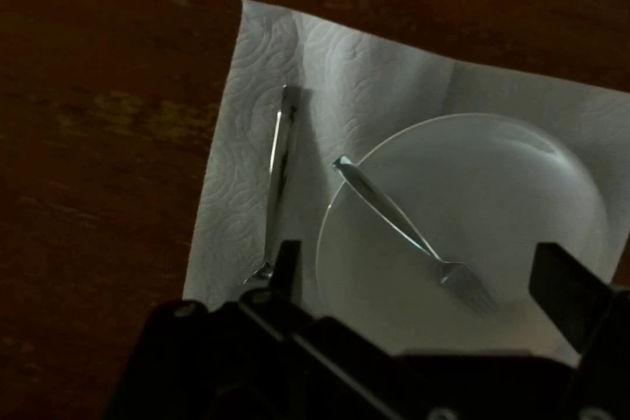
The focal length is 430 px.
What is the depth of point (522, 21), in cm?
30.7
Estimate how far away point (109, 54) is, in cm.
31.0
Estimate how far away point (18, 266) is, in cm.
34.9
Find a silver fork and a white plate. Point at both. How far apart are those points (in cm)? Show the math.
Silver fork: at (459, 280), depth ≈ 34.2 cm
White plate: at (493, 190), depth ≈ 32.1 cm
Gap in the image plane ≈ 7.4 cm
Depth gap = 34.2 - 32.1 = 2.1 cm
Straight-line distance = sqrt(gap in the image plane^2 + depth gap^2) = sqrt(7.4^2 + 2.1^2) = 7.7 cm
